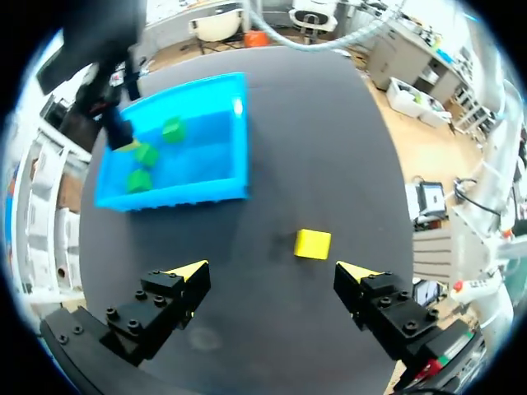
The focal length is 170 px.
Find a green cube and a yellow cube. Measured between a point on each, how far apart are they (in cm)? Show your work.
Green cube: at (140, 181), depth ≈ 19.8 cm
Yellow cube: at (314, 243), depth ≈ 18.0 cm
Gap across the image ≈ 24.7 cm
Depth gap = 19.8 - 18.0 = 1.8 cm
Distance = √(gap across the image² + depth gap²) = √(24.7² + 1.8²) = 24.8 cm
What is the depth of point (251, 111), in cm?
25.8
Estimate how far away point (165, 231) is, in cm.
21.2
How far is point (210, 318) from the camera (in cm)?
18.4
